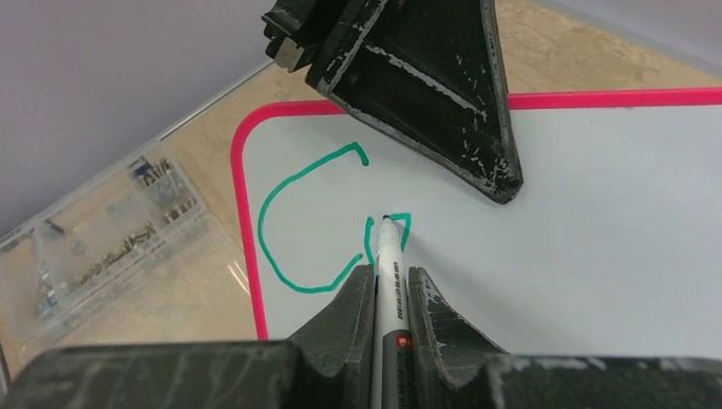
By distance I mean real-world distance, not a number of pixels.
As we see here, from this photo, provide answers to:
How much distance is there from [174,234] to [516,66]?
419 mm

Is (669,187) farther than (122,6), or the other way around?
(122,6)

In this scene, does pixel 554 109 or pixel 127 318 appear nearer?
pixel 554 109

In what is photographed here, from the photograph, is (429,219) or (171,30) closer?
(429,219)

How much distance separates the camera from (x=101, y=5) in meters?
0.53

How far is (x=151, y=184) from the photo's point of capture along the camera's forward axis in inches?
21.11

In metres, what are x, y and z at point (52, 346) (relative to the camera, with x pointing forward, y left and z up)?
(0.461, 0.293, -0.135)

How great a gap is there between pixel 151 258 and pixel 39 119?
0.23 metres

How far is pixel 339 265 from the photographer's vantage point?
19.3cm

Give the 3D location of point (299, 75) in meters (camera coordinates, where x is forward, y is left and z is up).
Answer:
(0.602, 0.079, 0.167)

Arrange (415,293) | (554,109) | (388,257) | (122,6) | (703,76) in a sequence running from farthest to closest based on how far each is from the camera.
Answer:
(122,6) > (703,76) > (554,109) > (388,257) > (415,293)

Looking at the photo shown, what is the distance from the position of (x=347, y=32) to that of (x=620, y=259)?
0.13m

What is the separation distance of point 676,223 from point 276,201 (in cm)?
15.7

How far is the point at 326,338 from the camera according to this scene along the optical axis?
8.4cm

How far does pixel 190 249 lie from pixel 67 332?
0.441 ft

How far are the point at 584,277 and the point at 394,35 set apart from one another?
11.5 cm

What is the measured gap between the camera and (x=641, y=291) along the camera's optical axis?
16.7cm

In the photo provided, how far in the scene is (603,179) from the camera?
164 mm

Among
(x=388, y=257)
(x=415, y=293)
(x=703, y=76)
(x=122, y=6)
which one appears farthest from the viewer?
(x=122, y=6)

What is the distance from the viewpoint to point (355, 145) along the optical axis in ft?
0.59

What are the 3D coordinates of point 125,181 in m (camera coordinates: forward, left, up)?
(0.551, 0.271, 0.027)

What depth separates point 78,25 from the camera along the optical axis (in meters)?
0.53

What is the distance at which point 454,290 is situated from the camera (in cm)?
18.3
